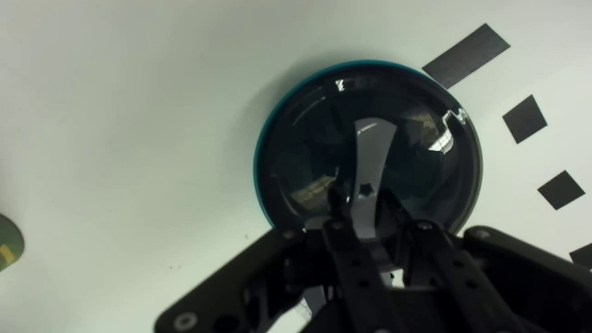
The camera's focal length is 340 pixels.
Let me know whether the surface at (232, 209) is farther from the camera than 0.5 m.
nope

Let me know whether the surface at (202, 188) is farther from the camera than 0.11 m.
yep

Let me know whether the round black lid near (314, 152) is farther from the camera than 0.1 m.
yep

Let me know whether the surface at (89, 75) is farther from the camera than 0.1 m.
yep

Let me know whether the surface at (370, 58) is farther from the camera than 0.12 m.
yep

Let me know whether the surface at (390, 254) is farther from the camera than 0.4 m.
nope

